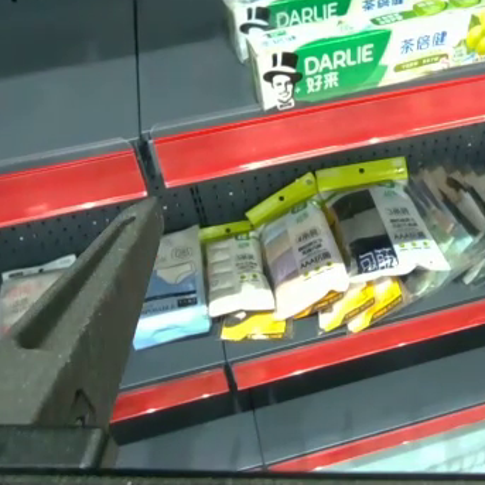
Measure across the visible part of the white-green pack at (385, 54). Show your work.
Real span ≈ 5.3 cm
Endpoints: (377, 16), (392, 82)
Apparent span = √((392 - 377)² + (82 - 16)²) = 68 px
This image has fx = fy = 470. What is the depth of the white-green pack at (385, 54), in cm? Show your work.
Depth = focal length · real span / apparent span = 470 · 5.3 / 68 = 36.6 cm
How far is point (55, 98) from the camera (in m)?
0.424
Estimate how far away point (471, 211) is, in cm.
76.7
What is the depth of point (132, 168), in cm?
37.8
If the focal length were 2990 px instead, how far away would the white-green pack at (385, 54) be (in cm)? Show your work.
Depth = focal length · real span / apparent span = 2990 · 5.3 / 68 = 233.0 cm
